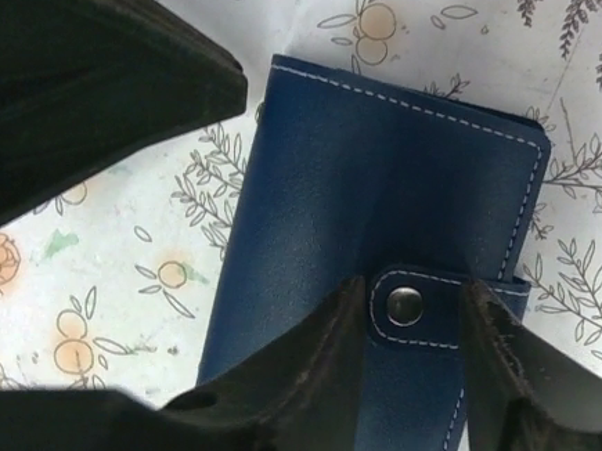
estimated 3D distance, the spot at pixel (69, 47) to the spot at pixel (103, 422)	10.3 cm
deeper object, the spot at pixel (258, 282) vs the spot at pixel (69, 47)	the spot at pixel (258, 282)
further back: the spot at pixel (103, 422) or the spot at pixel (483, 386)	the spot at pixel (483, 386)
closest between the spot at pixel (25, 15) and the spot at pixel (132, 192)	the spot at pixel (25, 15)
the spot at pixel (335, 249) depth estimate	15.4 cm
